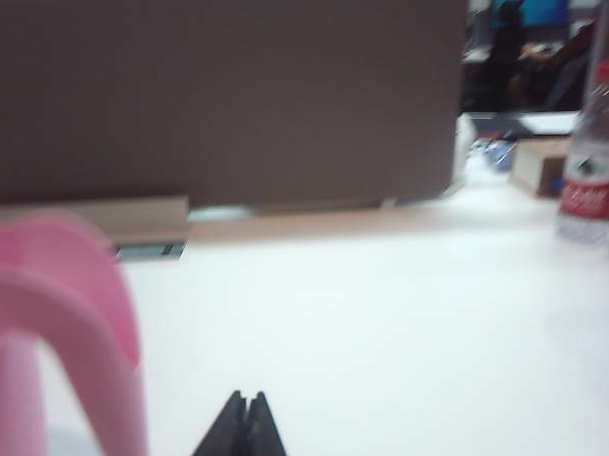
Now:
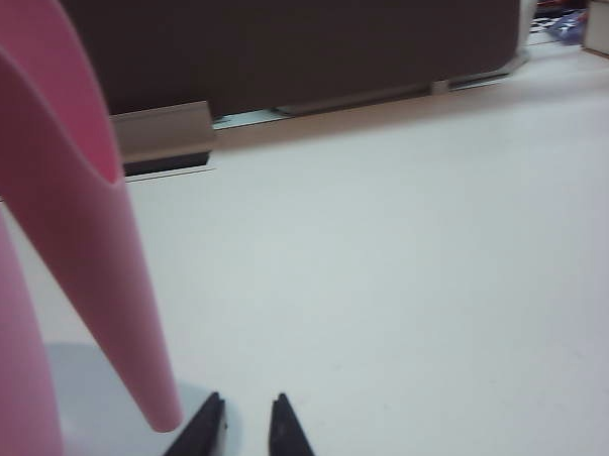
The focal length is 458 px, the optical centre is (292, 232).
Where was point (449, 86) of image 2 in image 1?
[396, 201]
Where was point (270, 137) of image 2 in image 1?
[239, 234]
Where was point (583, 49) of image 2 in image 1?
[510, 180]
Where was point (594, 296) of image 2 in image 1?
[479, 426]
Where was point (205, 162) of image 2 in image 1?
[180, 254]
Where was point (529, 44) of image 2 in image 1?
[466, 170]
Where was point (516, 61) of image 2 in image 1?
[454, 186]
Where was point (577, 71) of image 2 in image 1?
[503, 202]
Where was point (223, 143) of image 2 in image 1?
[197, 235]
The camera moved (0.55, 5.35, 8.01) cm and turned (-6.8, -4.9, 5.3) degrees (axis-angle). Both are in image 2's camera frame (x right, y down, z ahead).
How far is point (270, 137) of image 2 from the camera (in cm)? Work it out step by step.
Match in image 1: (239, 234)
Lens distortion: small
Corrected for the turn = (239, 234) rotated by (6.8, 4.9, -5.3) degrees = (276, 183)
Shift in y = 183 - 137 = 46 px
Pixels from centre = 183 - 232 = -49 px
Depth = (focal length · move down - pixels from centre · move ahead) / shift = (458 · 5.35 - (-49) · 8.01) / 46 = (2450.3 - (-392.49)) / 46 = 2842.79 / 46 = 61.8 cm
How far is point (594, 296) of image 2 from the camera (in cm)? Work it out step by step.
Match in image 1: (479, 426)
Lens distortion: small
Corrected for the turn = (479, 426) rotated by (6.8, 4.9, -5.3) degrees = (533, 352)
Shift in x = 533 - 594 = -61 px
Pixels from centre = 533 - 292 = 241 px
Depth = (focal length · move right - pixels from centre · move ahead) / shift = (458 · 0.55 - 241 · 8.01) / (-61) = (251.9 - 1930.41) / (-61) = -1678.51 / (-61) = 27.5 cm
